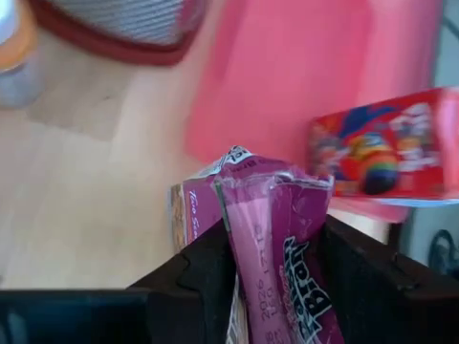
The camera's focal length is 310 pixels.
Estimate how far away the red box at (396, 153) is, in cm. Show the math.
True span ≈ 7.7 cm
Edges: (395, 98), (398, 204)
Span in the image = sqrt((398 - 395)^2 + (204 - 98)^2) = 106 px
Distance from the camera = focal length * true span / span in the image = 310 * 7.7 / 106 = 22.5 cm
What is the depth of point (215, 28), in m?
0.248
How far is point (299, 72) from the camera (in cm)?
29.3
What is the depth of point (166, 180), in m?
0.221
